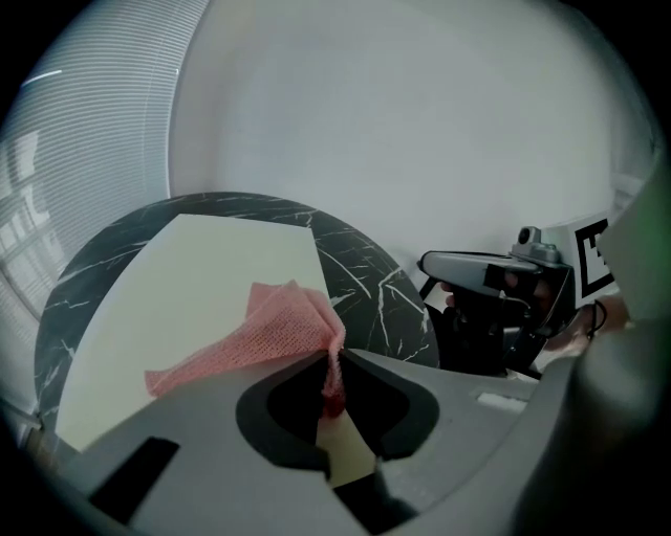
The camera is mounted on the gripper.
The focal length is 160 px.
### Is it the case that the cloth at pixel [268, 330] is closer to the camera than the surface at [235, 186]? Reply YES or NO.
YES

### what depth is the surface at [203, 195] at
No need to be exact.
41 centimeters

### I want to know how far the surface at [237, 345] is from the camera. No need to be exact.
10 centimeters

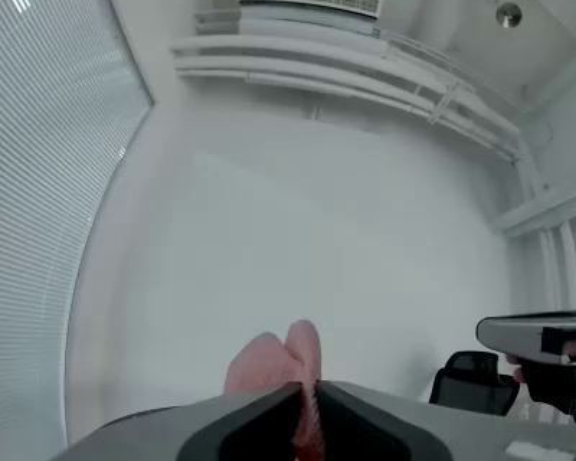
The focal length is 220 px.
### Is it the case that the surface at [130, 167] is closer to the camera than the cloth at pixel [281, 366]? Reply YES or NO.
NO

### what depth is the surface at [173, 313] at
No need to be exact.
113 centimeters

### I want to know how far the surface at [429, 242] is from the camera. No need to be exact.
131 centimeters

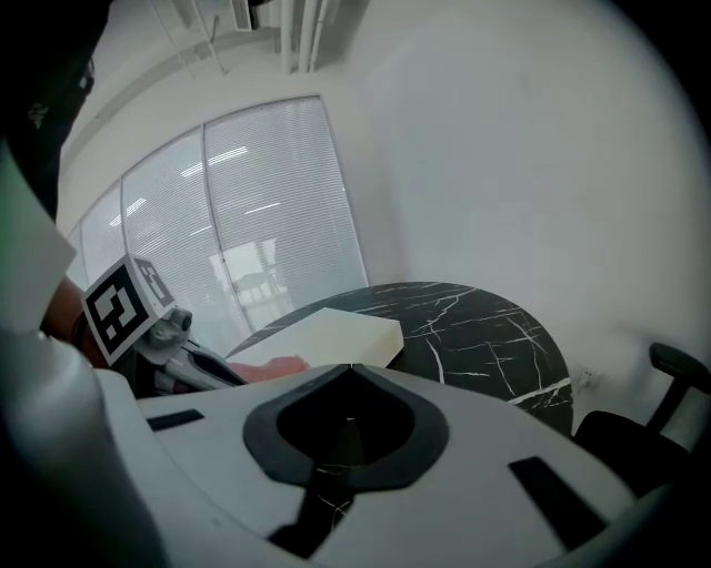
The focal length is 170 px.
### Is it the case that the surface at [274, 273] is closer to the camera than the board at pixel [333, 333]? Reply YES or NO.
NO

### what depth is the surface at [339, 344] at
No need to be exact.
27 centimeters

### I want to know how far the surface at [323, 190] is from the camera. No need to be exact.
123 centimeters

